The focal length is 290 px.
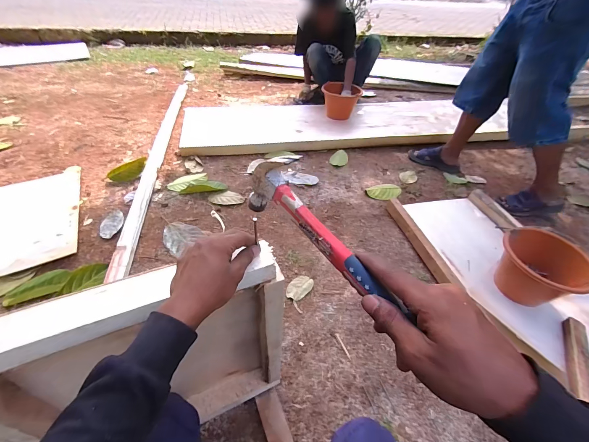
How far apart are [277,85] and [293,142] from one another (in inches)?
40.74

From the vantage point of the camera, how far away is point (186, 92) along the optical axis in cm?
215.0

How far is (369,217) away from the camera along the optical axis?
49.35 inches

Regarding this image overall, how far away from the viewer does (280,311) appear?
19.35 inches

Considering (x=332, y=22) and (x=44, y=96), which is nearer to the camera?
(x=332, y=22)

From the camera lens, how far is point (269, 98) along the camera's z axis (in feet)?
6.876

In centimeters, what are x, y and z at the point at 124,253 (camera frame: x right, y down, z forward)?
(-60.5, 11.4, 101.3)

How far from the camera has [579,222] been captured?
1.323 m

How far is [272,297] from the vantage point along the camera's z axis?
456 mm

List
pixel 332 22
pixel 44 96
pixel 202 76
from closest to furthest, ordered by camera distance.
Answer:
pixel 332 22 < pixel 44 96 < pixel 202 76

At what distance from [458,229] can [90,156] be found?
1.845 meters

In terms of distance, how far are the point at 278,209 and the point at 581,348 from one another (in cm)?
106.6

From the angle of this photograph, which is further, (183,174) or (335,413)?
(183,174)

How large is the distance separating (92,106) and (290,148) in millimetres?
1364

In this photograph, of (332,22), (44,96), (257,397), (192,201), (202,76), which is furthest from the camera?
(202,76)

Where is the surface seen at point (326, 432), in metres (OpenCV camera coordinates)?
(0.081, 0.533, 0.720)

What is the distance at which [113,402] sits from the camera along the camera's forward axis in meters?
0.254

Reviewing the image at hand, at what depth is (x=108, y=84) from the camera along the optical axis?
2.170 m

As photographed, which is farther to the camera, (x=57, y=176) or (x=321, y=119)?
(x=321, y=119)

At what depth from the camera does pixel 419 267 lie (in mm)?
1050

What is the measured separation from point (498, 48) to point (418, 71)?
134.1cm

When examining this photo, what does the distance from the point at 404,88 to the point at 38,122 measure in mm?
2521

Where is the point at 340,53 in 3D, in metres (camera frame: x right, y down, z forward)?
(0.283, -1.021, 1.739)
